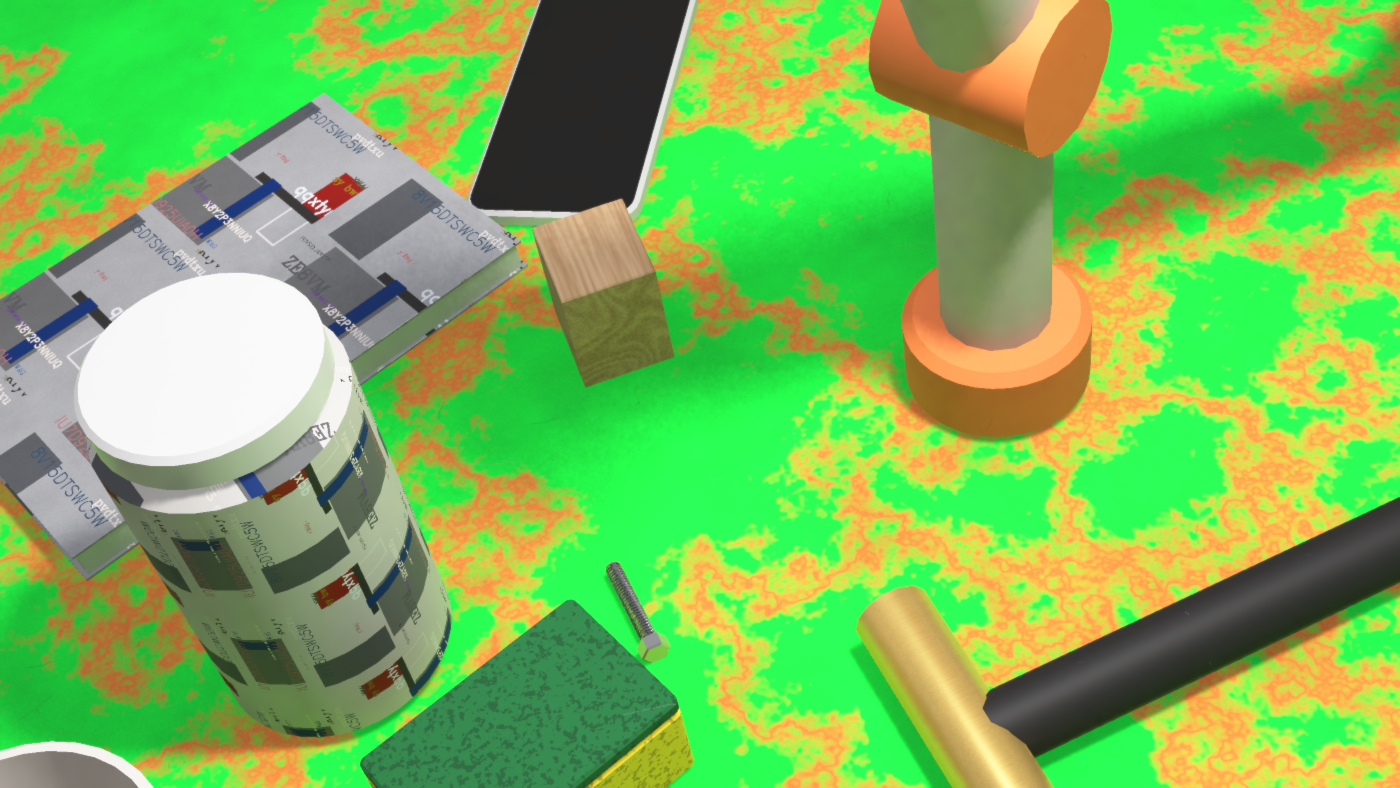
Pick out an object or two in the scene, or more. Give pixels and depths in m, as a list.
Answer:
- block (604,292): 0.688 m

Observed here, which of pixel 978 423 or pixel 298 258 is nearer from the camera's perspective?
pixel 978 423

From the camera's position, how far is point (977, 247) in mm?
623

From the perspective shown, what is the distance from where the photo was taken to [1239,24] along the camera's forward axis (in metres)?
0.81

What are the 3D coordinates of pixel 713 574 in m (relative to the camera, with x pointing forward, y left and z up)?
(0.657, -0.005, -0.064)

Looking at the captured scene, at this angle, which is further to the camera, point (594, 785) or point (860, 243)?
point (860, 243)

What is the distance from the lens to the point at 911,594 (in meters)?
0.61

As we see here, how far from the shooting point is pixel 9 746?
0.65 metres

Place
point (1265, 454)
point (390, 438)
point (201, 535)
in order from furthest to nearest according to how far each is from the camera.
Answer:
point (390, 438)
point (1265, 454)
point (201, 535)

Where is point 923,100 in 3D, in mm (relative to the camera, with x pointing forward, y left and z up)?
(580, -70, 91)

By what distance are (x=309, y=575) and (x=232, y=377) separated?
0.223 ft

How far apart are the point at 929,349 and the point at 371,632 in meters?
0.22

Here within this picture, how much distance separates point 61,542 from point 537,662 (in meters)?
0.21

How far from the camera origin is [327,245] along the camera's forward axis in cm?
77.3

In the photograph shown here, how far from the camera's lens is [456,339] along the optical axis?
74.8 cm

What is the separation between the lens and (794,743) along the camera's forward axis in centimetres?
60.9

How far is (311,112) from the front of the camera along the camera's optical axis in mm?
831

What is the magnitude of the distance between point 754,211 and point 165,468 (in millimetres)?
319
